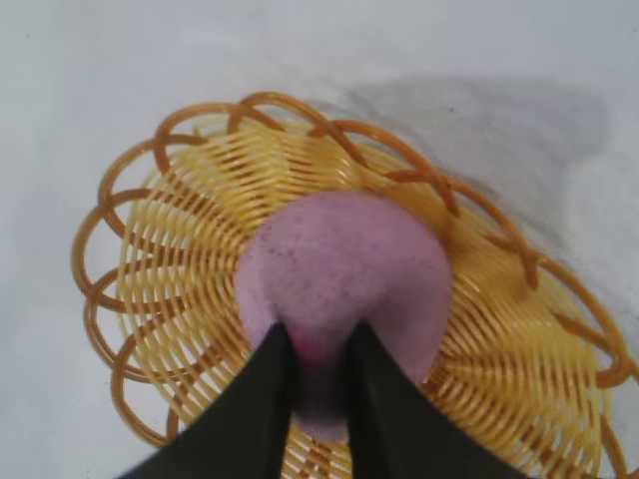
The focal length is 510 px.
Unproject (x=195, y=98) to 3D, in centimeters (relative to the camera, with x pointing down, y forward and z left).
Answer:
(-4.9, 19.4, 4.8)

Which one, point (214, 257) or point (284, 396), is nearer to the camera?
point (284, 396)

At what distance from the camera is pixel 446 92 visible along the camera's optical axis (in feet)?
0.556

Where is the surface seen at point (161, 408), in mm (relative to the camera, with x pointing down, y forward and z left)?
(73, 209, 65)

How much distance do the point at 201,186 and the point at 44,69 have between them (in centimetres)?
9.8

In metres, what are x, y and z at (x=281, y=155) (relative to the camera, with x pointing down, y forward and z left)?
(-0.023, 0.161, 0.013)

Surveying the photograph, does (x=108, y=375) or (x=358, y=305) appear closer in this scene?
(x=358, y=305)

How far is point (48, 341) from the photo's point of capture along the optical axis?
0.223 metres

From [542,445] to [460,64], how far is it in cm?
11.9

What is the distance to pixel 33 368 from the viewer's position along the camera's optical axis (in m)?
0.227

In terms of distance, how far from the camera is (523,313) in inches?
5.78

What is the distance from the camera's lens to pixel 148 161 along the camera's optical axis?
201mm

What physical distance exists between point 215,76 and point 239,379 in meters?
0.131

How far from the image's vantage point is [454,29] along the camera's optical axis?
16.7 centimetres

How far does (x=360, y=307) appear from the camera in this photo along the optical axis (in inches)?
4.68

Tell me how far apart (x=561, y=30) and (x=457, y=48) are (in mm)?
31

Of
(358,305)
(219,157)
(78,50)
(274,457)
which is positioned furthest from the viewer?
(78,50)

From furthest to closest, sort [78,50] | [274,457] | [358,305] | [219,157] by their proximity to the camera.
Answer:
[78,50] > [219,157] > [358,305] > [274,457]

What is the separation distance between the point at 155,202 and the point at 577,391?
0.143m

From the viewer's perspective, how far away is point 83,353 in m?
0.219

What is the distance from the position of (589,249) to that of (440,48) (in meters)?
0.081

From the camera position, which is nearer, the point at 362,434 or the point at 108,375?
the point at 362,434

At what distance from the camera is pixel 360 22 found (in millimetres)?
175
